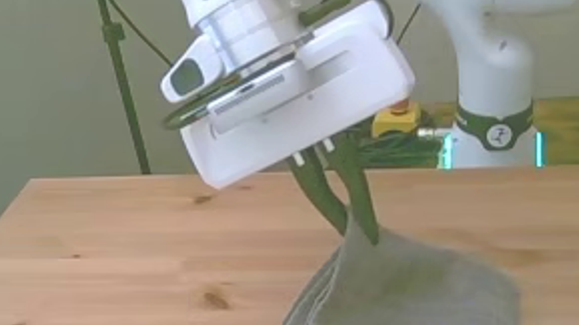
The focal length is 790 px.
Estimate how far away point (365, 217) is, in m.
0.67
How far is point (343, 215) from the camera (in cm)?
69.2
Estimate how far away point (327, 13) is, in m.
0.63
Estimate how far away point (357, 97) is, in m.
0.63
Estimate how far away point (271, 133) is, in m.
0.66
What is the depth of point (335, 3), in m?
0.62
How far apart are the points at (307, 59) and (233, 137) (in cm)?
9.5
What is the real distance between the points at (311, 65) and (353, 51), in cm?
3.7
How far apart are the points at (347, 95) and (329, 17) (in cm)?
6.3
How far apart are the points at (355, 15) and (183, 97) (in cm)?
15.7
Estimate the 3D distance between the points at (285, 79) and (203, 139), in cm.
9.1
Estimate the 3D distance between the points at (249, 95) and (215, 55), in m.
0.05
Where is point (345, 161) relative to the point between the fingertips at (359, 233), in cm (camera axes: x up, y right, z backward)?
6.0, -1.1, 3.2
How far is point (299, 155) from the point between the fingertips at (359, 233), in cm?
8.7
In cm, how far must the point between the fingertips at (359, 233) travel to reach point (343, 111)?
11.3
